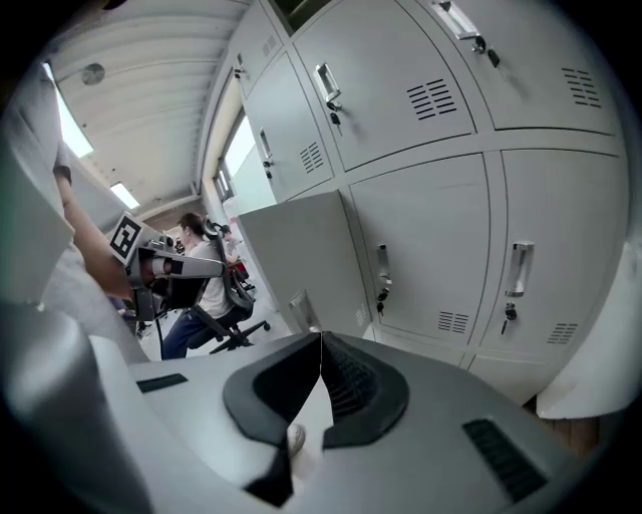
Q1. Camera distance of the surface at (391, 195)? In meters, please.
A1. Approx. 0.272 m

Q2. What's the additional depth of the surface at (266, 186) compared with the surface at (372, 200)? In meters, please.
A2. Approx. 1.545 m

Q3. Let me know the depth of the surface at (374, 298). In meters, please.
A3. Approx. 0.426 m

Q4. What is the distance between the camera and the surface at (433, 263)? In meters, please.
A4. Approx. 0.271 m

